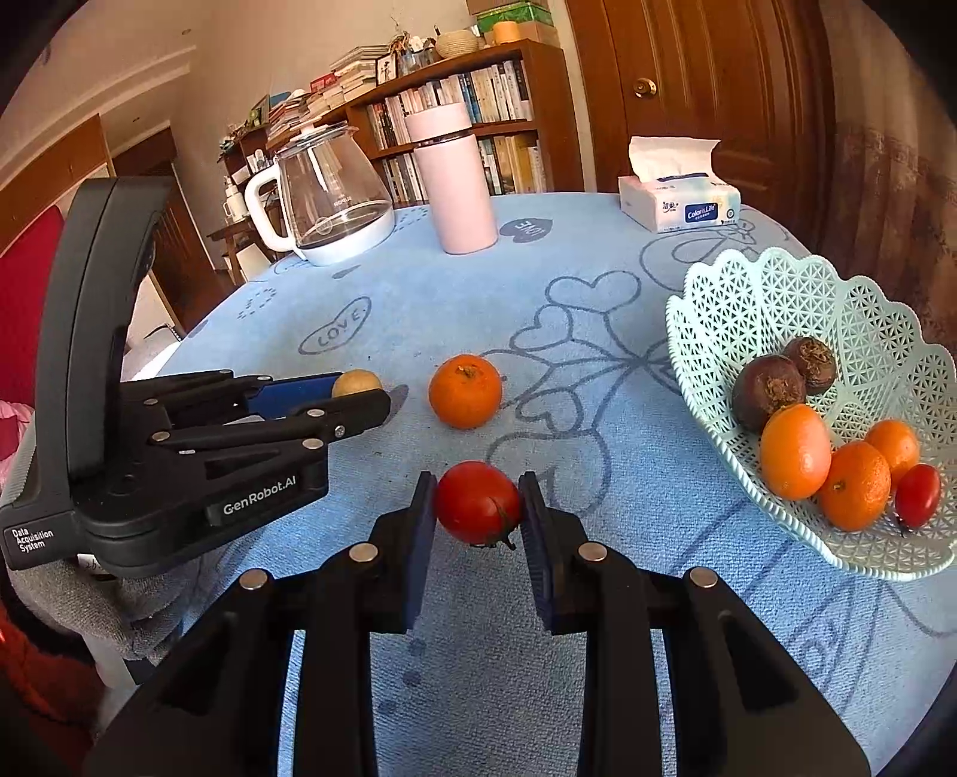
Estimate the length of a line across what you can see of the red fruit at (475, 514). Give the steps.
Actual size: about 2.6 cm
Edge pixels: (470, 544), (486, 464)
Size in pixels = sqrt((486 - 470)^2 + (544 - 464)^2) = 82 px
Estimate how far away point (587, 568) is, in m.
0.072
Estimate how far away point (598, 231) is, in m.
0.352
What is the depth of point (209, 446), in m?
0.097
